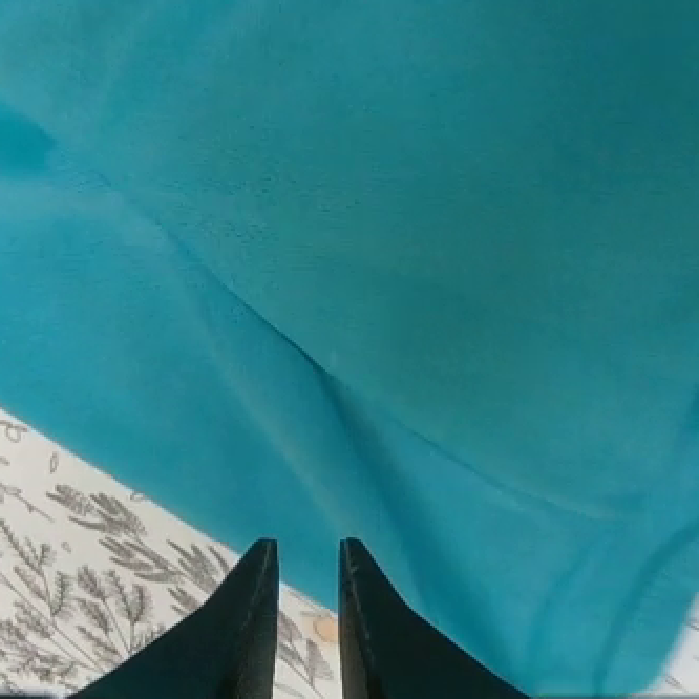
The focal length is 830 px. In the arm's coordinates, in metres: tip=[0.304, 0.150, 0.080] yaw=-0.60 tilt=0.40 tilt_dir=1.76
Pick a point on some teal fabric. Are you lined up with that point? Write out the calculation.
Teal fabric: at (519, 263)
Going straight down, the gripper lands at: (380, 396)
Gap right in the image: about 0.028 m
Gap up in the image: about 0.036 m
Image right, in the arm's axes = (cos(yaw), sin(yaw)) = (cos(-0.60), sin(-0.60)) = (0.825, -0.565)
Image up, in the arm's axes = (-sin(yaw), cos(yaw)) = (0.565, 0.825)
Move = gap right * image right + gap up * image up = 0.028 * (0.825, -0.565) + 0.036 * (0.565, 0.825) = (0.043, 0.014) m
New position = tip + move = (0.304, 0.150) + (0.043, 0.014) = (0.347, 0.164) m
Length of the move = sqrt(0.043^2 + 0.014^2) = 0.045 m
Lined up (within 0.02 m)? 0.045 >= 0.02, so no
